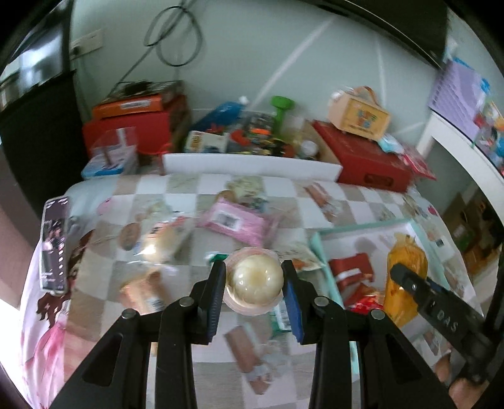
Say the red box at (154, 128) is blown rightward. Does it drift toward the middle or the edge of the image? the middle
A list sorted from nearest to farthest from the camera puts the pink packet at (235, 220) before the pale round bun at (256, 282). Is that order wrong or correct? wrong
